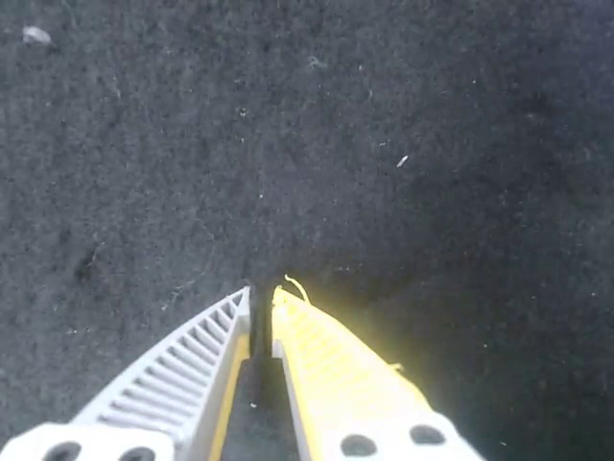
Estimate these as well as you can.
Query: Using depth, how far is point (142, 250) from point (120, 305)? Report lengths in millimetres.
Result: Roughly 20 mm
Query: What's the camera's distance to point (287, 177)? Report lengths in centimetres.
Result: Roughly 14.3 cm
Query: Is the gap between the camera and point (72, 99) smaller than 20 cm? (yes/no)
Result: Yes
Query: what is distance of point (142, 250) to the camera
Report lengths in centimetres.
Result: Roughly 14.6 cm
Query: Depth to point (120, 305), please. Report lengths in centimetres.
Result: Roughly 14.5 cm
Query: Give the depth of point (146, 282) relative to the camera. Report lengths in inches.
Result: Roughly 5.7 in
